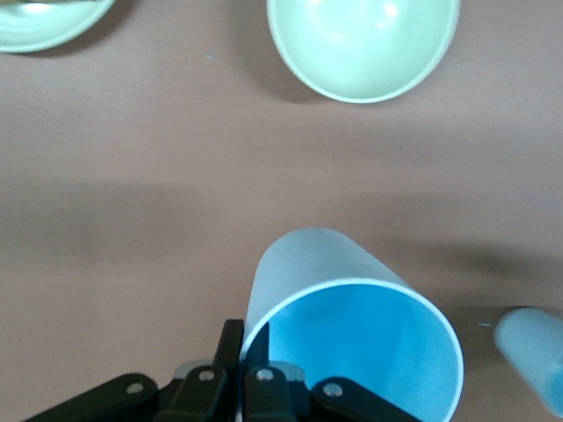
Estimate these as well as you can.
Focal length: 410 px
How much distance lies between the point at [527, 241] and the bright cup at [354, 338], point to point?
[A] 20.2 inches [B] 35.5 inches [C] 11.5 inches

[C] 11.5 inches

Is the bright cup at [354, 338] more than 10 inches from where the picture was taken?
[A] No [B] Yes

[A] No

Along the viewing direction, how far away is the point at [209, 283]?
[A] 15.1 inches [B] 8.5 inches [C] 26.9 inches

[A] 15.1 inches

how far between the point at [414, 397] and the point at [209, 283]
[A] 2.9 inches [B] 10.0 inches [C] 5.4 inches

[B] 10.0 inches

